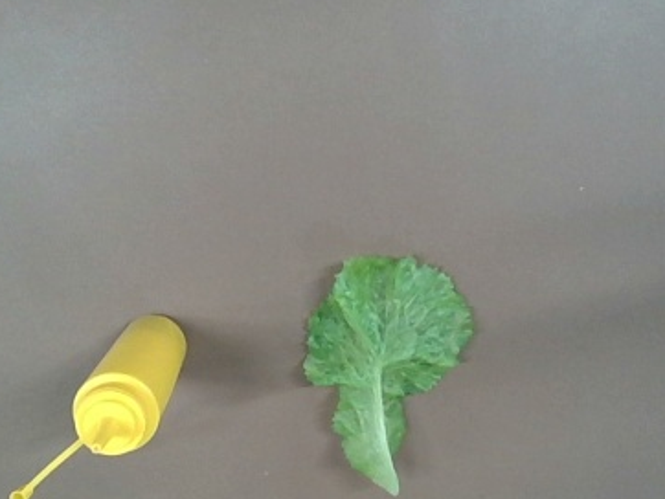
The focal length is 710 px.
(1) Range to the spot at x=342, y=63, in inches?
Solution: approximately 19.5 in
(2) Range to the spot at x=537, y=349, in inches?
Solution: approximately 21.2 in
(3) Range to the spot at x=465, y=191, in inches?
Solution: approximately 20.3 in
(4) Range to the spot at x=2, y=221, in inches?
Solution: approximately 19.6 in
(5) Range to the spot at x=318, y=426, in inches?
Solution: approximately 21.2 in
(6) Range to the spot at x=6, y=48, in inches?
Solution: approximately 18.9 in
